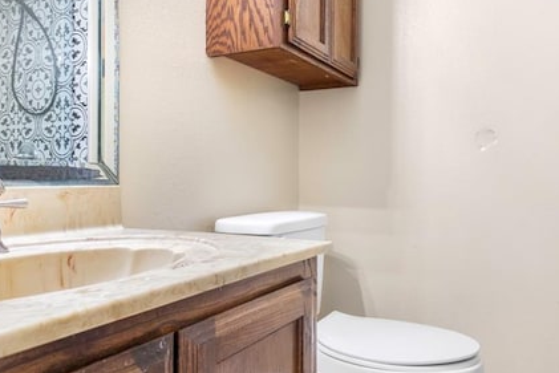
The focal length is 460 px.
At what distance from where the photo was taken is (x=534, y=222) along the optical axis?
1465mm

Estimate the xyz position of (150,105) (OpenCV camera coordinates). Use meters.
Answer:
(-0.33, -0.21, 1.18)

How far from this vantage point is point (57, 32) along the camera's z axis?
1.00 metres

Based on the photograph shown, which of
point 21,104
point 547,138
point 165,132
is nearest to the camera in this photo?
point 21,104

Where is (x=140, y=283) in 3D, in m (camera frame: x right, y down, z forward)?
(-0.15, 0.11, 0.52)

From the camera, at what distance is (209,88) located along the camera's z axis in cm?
137

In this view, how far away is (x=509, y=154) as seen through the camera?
4.93 ft

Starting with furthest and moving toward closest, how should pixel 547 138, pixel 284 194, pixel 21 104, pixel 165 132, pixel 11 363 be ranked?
pixel 284 194 → pixel 547 138 → pixel 165 132 → pixel 21 104 → pixel 11 363

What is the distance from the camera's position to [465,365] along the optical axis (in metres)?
1.13

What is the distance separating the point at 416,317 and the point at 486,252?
0.35m

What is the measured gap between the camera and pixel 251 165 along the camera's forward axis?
158 cm

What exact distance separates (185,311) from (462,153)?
129cm

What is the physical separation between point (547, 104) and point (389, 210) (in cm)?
64

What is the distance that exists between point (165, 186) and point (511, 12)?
4.15 ft

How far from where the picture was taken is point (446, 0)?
1602 mm

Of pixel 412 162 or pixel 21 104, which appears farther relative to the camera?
pixel 412 162

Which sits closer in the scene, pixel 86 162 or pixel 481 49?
pixel 86 162

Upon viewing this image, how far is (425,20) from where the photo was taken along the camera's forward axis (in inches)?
64.6

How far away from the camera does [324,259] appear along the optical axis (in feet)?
5.97

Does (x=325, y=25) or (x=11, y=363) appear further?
(x=325, y=25)

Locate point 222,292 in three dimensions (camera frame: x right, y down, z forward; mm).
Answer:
(-76, 142, 618)

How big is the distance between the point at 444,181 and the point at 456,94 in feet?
1.01

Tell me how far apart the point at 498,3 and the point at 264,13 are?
0.84 meters
